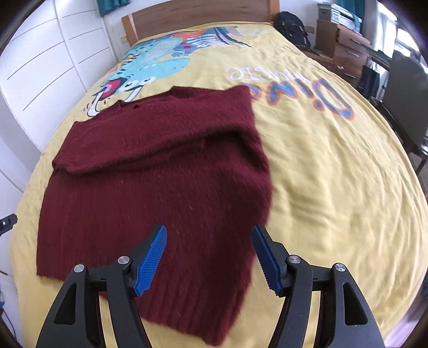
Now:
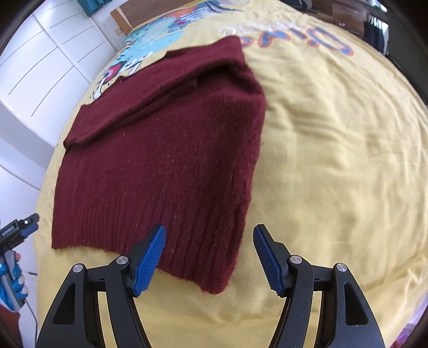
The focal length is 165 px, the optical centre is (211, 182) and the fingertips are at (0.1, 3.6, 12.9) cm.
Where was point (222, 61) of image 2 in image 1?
[235, 127]
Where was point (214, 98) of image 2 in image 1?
[223, 171]
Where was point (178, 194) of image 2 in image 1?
[184, 268]
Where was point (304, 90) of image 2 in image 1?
[306, 170]
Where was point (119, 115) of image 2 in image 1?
[118, 158]
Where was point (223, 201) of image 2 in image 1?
[227, 281]
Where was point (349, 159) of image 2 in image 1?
[333, 242]
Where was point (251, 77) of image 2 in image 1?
[260, 151]
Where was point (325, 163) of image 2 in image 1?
[312, 248]
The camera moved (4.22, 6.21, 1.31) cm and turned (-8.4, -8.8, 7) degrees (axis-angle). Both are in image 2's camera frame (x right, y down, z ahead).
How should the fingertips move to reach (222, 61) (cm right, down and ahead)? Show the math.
Match in image 1: (235, 127)
Lens distortion: large, but it mostly cancels out here
Corrected for the turn = (235, 127) rotated by (8.4, 8.8, -7) degrees = (255, 92)
Parallax in x = 255 − 222 = 33 px
Pixels from centre = 255 − 211 = 44 px
Depth = (focal length × move right − pixels from centre × move ahead) / parallax = (165 × 4.22 − 44 × 1.31) / 33 = (696.3 − 57.64) / 33 = 638.66 / 33 = 19.4 cm
Right of the camera ≈ 1.7 cm
Down from the camera ≈ -17.7 cm
Offset = (right, down, depth) − fingertips = (1.7, -17.7, 19.4) − (0.1, 3.6, 12.9) = (1.6, -21.3, 6.5) cm
Between the fingers? no
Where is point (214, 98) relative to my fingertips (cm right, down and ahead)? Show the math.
Match in image 1: (223, 171)
Lens distortion: too large to triangulate
Estimated depth ≈ 20.8 cm
Right of the camera ≈ 0.5 cm
Down from the camera ≈ -11.6 cm
Offset = (right, down, depth) − fingertips = (0.5, -11.6, 20.8) − (0.1, 3.6, 12.9) = (0.4, -15.2, 7.9) cm
Between the fingers? no
